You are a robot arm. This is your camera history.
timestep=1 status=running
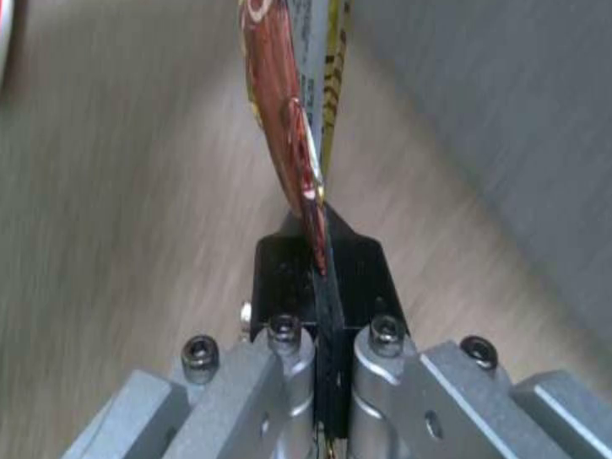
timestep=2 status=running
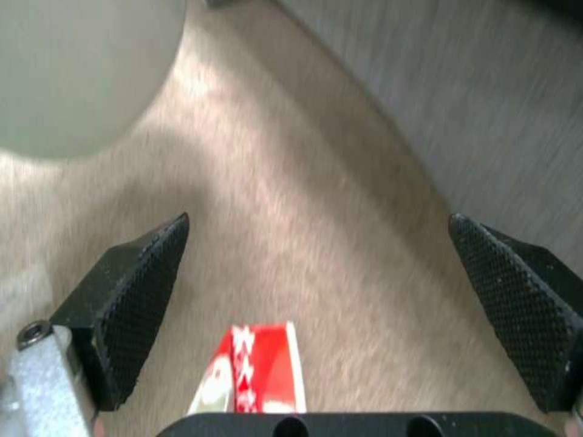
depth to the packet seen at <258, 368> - 247mm
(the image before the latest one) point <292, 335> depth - 93mm
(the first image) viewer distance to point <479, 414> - 68mm
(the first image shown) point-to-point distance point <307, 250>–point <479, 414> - 64mm
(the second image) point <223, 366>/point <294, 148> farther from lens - Point <294, 148>
